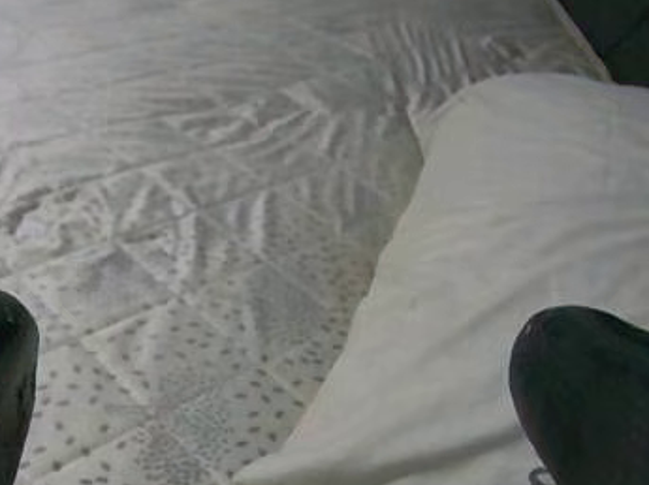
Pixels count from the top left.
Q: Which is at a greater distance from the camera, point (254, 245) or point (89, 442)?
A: Point (254, 245) sits farther back.
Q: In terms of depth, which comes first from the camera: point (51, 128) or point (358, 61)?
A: Point (51, 128) is closest.
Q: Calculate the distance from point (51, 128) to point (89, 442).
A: Around 44.1 centimeters, point to point.
